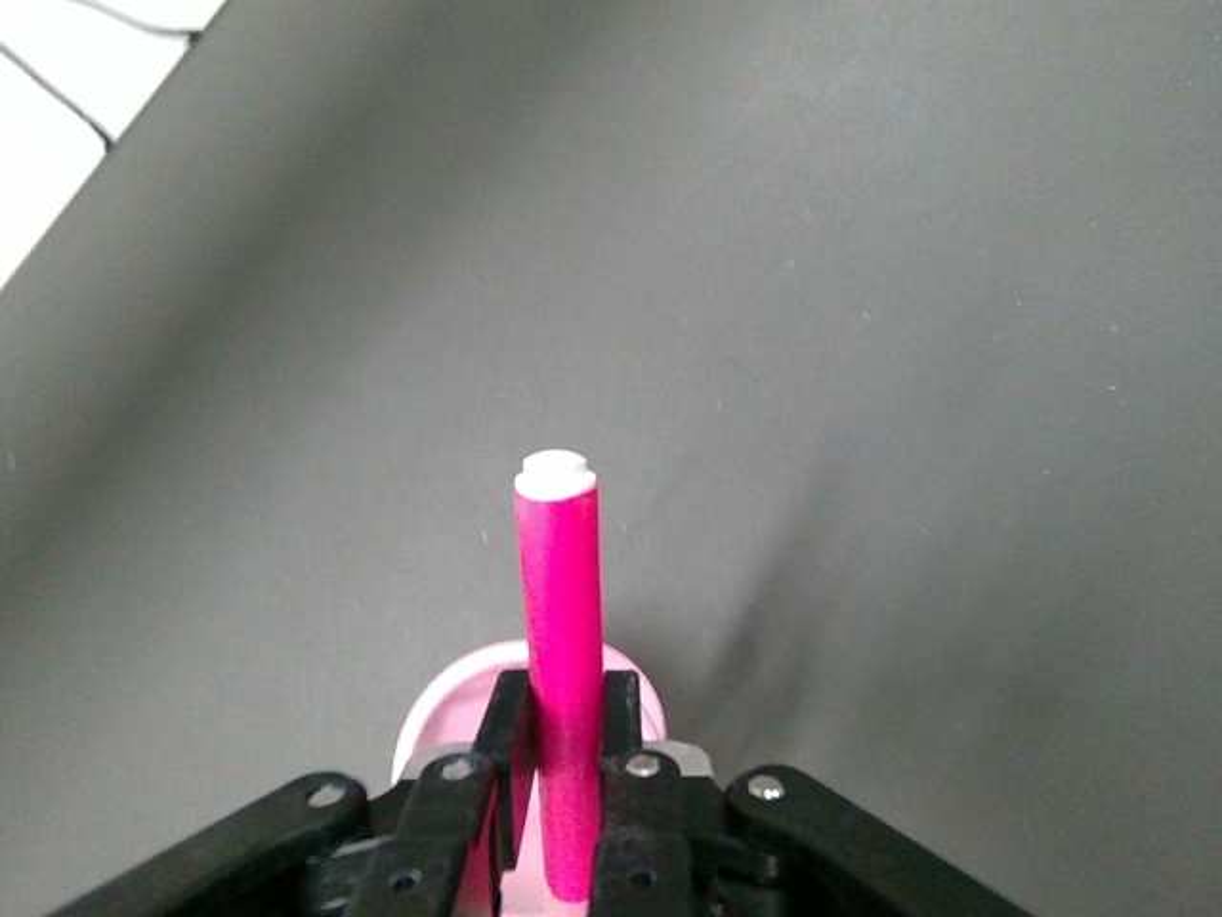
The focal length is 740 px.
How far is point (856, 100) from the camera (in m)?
0.371
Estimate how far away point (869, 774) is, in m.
0.308
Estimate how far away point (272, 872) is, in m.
0.097
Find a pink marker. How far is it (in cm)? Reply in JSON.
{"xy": [558, 488], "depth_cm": 12.2}
